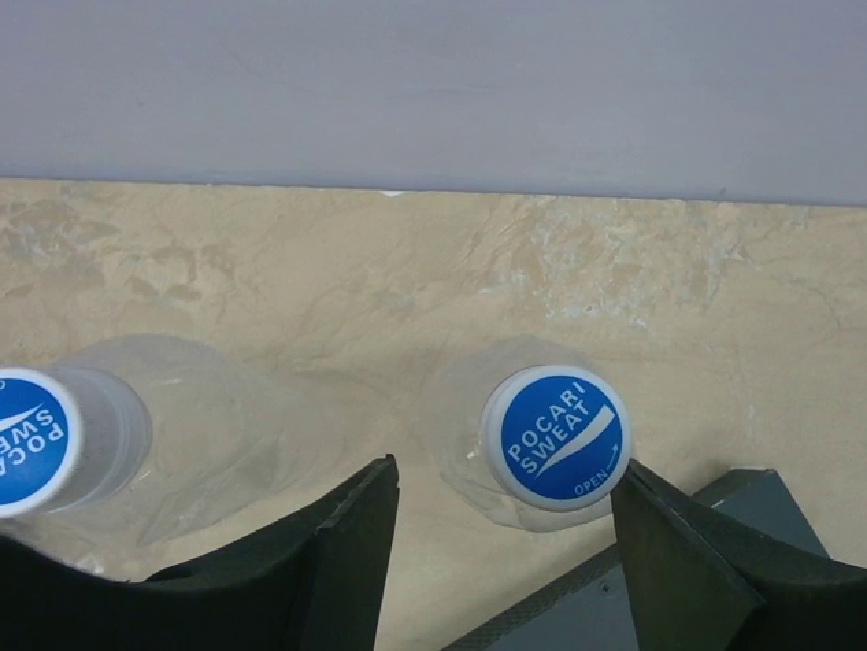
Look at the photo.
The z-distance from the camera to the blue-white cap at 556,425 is 4.2 inches.
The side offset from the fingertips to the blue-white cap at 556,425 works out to 0.4 inches right.
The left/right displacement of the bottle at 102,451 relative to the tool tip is 3.3 inches left.
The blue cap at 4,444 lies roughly 4.0 inches from the fingertips.
